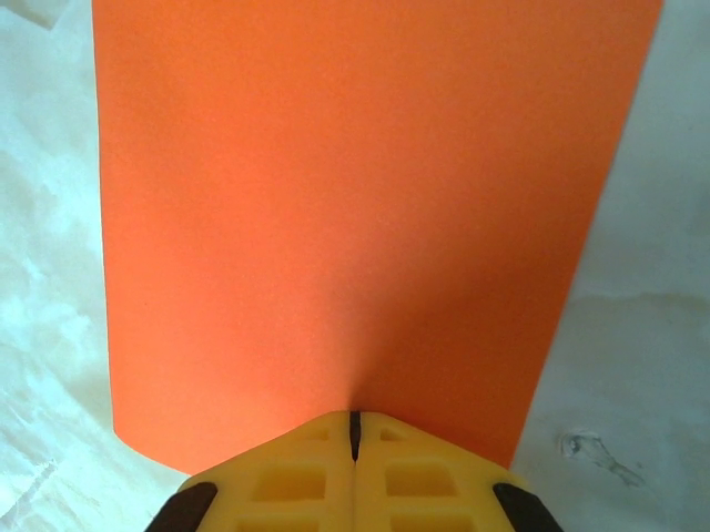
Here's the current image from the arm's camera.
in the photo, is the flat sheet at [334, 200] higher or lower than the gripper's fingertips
Higher.
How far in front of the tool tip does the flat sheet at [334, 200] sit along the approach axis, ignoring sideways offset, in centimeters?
0.8 centimetres.
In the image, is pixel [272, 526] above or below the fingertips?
Below.
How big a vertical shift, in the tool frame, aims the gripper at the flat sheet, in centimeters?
4.9 centimetres up.
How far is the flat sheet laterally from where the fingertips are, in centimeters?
0.4 centimetres left.
